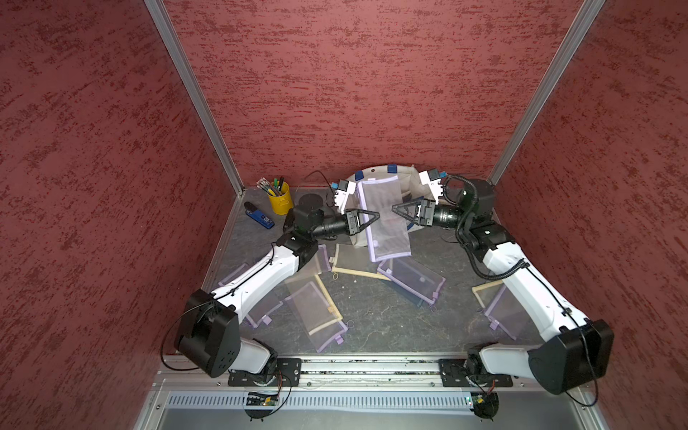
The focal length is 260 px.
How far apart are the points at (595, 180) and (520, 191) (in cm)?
31.5
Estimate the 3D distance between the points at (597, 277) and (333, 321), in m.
0.765
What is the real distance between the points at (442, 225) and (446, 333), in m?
0.418
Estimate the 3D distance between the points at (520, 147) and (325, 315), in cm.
99.4
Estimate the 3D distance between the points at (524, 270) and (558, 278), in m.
0.510
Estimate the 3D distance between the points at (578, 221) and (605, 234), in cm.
9.0
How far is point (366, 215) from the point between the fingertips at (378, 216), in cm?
3.6
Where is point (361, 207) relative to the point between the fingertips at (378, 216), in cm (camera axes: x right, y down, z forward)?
-4.7, -2.4, -1.0
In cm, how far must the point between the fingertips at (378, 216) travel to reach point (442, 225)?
16.8
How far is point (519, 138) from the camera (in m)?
1.037
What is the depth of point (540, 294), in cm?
46.0
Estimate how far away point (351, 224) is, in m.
0.642
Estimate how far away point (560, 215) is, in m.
0.843
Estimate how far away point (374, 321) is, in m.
0.851
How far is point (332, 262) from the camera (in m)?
0.973
